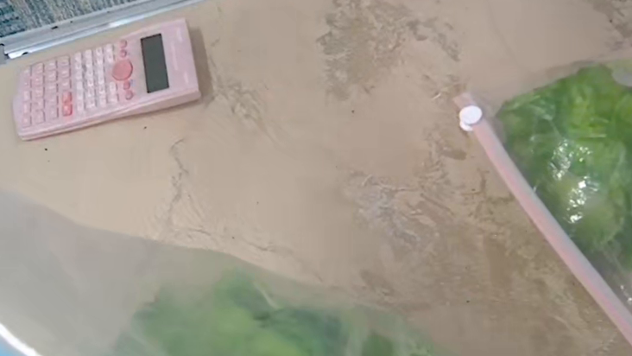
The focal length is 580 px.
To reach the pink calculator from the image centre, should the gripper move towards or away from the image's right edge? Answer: away from
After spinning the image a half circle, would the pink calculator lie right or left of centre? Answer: right
